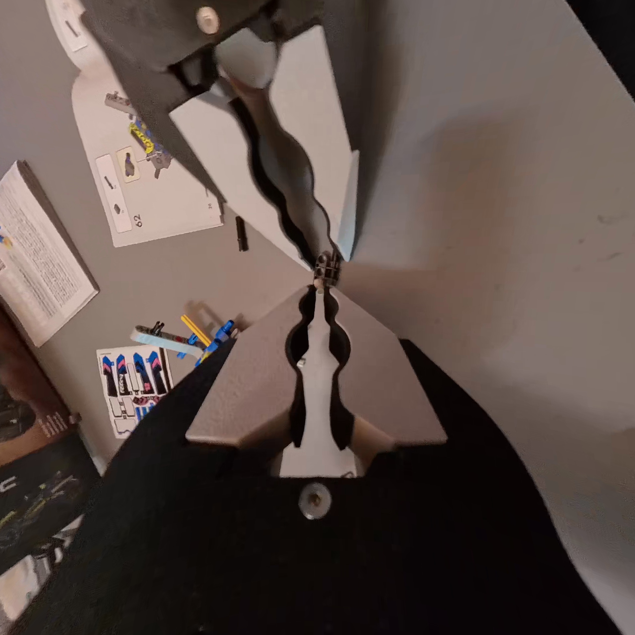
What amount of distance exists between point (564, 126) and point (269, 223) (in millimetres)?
158

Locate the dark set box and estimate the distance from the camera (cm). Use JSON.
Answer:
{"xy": [31, 481], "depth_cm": 21.6}

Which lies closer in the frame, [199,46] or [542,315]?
[199,46]

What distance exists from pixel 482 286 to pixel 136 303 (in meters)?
0.26

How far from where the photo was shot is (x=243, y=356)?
3.52 inches

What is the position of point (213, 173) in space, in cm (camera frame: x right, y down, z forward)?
(-5.0, -6.8, 12.6)

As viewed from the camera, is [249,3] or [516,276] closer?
[249,3]

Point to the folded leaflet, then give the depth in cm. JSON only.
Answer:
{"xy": [37, 254], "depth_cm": 23.8}

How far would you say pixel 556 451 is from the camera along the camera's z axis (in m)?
0.15

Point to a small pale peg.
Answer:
[319,288]

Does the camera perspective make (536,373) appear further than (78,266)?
No

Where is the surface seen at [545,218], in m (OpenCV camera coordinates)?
(0.121, -0.053, 0.141)

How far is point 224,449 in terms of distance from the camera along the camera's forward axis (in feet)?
0.21

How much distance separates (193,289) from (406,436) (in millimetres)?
190

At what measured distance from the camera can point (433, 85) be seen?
14.8 centimetres

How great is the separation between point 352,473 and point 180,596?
0.17m

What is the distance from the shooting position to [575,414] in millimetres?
148

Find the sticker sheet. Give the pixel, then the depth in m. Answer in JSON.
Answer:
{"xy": [134, 385], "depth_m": 0.235}

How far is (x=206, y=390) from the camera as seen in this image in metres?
0.08

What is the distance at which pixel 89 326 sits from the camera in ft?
0.79

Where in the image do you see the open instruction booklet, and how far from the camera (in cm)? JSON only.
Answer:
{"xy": [161, 192], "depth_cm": 19.6}

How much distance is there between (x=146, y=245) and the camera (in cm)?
21.3

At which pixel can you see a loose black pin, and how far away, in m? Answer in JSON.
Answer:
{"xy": [241, 233], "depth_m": 0.185}
